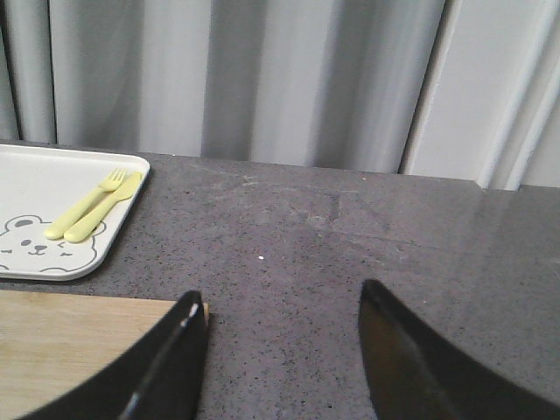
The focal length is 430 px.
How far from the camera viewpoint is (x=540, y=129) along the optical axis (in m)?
0.648

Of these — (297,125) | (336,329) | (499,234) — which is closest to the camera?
(336,329)

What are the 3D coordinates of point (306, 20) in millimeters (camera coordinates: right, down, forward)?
(41, -251, 607)

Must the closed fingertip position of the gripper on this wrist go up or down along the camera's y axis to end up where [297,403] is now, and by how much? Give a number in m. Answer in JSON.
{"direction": "down", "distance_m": 0.121}

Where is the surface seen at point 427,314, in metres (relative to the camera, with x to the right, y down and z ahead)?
(0.148, 0.113, 0.426)

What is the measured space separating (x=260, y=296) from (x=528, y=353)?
9.88 inches

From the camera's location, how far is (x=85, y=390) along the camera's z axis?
7.0cm

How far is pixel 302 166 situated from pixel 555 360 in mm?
416

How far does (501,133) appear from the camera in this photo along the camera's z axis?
2.141 ft

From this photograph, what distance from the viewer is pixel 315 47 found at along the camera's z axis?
62.3 cm

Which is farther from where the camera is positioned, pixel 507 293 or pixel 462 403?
pixel 507 293

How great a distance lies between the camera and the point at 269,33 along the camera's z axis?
2.039 feet

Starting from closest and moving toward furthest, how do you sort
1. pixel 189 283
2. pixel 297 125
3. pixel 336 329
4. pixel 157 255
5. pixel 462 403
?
pixel 462 403, pixel 336 329, pixel 189 283, pixel 157 255, pixel 297 125

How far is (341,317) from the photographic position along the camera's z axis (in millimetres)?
410

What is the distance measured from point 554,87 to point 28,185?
72.2 cm

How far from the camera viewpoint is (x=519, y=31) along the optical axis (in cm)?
59.3

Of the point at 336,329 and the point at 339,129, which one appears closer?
the point at 336,329

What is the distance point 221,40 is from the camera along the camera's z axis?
2.031 feet

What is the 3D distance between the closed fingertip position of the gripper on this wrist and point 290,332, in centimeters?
28.4

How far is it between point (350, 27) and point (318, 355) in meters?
0.453

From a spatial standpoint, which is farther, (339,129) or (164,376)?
(339,129)

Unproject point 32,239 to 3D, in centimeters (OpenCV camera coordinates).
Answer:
(-25.6, 4.1, 45.6)

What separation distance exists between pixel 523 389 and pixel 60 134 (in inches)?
28.49

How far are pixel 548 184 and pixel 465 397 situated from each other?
2.540 ft

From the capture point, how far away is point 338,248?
504mm

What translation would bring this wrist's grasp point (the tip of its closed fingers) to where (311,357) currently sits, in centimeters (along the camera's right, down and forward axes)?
(2.6, 10.1, 24.9)

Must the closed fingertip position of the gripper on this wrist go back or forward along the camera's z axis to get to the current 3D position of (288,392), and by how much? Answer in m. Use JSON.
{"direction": "forward", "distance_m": 0.217}
